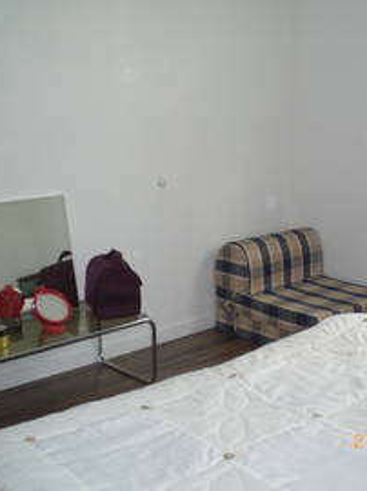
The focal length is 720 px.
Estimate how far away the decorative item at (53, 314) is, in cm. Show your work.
Endpoints: (52, 289), (52, 335)
Actual span ≈ 23.6 cm
Apparent span = 335 - 289 = 46 px
Depth = focal length * actual span / apparent span = 720 * 23.6 / 46 = 369.4 cm
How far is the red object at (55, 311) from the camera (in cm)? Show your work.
Endpoints: (52, 289), (52, 335)
Actual span ≈ 23.5 cm
Apparent span = 335 - 289 = 46 px
Depth = focal length * actual span / apparent span = 720 * 23.5 / 46 = 367.8 cm
